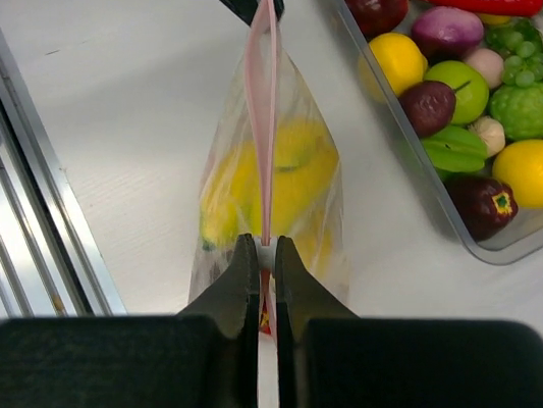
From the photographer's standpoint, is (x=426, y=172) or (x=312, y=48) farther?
(x=312, y=48)

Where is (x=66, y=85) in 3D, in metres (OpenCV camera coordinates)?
(-0.234, -0.136, 0.450)

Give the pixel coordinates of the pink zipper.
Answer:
[264, 97]

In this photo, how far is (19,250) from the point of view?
420 millimetres

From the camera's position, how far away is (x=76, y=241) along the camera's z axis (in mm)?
428

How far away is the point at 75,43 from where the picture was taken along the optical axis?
458 mm

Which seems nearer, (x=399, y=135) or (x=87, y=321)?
(x=87, y=321)

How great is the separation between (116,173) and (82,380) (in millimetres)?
443

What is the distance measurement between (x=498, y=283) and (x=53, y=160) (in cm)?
53.0

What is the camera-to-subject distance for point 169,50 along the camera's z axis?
46.9cm

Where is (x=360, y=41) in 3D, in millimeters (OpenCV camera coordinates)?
(92, -168, 406)

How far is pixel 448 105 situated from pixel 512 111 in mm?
107

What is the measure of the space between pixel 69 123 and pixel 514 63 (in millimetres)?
513

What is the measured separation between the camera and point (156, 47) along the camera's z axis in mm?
468

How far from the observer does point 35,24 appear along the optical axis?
1.498ft

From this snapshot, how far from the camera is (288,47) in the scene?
48.6 cm

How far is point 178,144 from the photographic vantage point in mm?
453

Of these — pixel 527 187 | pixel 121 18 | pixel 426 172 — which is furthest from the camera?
pixel 121 18
